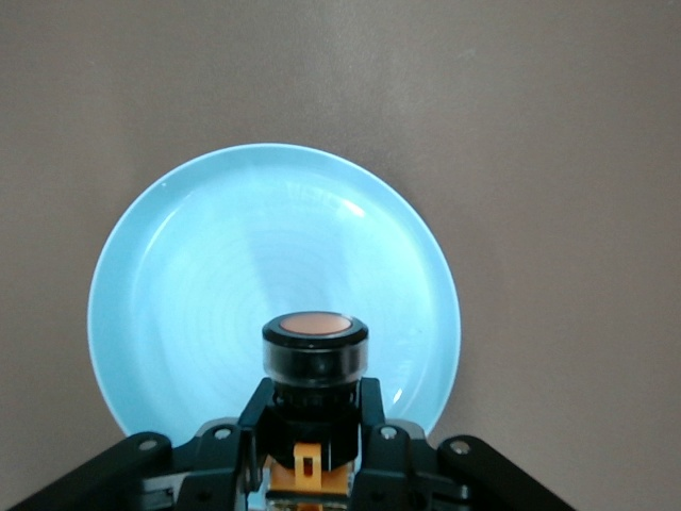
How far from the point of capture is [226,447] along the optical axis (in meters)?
0.110

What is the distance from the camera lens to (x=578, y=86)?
0.207m

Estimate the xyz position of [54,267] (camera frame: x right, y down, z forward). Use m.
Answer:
(-0.158, 0.004, 0.223)

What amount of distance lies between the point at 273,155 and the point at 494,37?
0.411ft

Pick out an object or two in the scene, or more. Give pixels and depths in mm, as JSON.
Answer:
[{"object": "orange switch", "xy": [314, 366], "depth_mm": 129}, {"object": "blue plate", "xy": [192, 278], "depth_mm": 217}]

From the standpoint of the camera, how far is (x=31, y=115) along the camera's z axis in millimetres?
215

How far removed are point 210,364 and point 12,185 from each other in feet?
0.469

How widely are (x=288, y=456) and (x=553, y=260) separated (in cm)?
16.5

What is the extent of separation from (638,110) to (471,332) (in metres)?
0.141

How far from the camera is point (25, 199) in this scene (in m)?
0.220

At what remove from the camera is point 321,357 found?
0.129m

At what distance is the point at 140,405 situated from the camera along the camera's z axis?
0.220 m

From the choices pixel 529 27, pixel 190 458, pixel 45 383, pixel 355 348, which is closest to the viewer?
pixel 190 458

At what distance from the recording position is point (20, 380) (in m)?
0.230

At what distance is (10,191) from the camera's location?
220mm

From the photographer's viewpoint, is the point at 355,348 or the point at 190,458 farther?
the point at 355,348

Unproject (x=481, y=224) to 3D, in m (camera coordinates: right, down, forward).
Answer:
(0.072, -0.019, 0.215)

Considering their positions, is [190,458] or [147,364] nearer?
[190,458]
